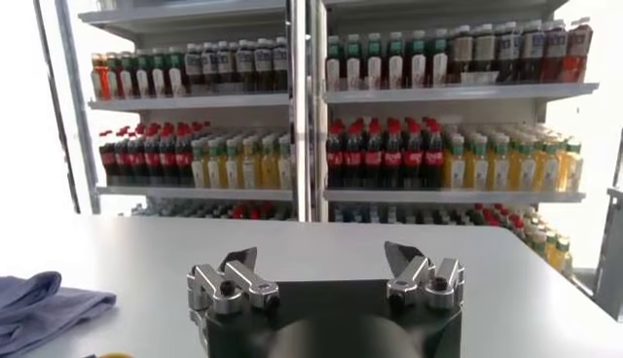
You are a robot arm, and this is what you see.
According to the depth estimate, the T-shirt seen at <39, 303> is 0.42 m from the camera.
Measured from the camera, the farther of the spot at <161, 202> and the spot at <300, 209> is the spot at <161, 202>.
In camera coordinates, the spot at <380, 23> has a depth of 1.35 m.
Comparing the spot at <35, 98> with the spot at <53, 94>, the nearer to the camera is the spot at <53, 94>.
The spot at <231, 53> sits 1.22 m from the camera.
